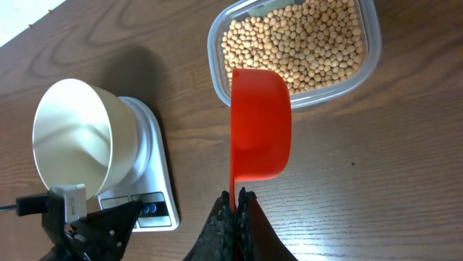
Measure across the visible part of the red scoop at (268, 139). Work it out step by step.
Physical size ~ 2.6 cm
Opposite edges: (231, 139), (290, 140)
Size in pixels = sqrt((290 - 231)**2 + (140 - 139)**2) = 59 px
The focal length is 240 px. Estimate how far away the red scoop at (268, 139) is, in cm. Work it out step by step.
Distance = focal length * physical size / size in pixels = 240 * 2.6 / 59 = 10.6 cm
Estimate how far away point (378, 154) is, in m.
0.254
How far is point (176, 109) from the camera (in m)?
0.362
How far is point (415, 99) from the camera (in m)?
0.240
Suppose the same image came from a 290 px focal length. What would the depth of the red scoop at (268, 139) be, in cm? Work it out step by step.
Distance = focal length * physical size / size in pixels = 290 * 2.6 / 59 = 12.8 cm
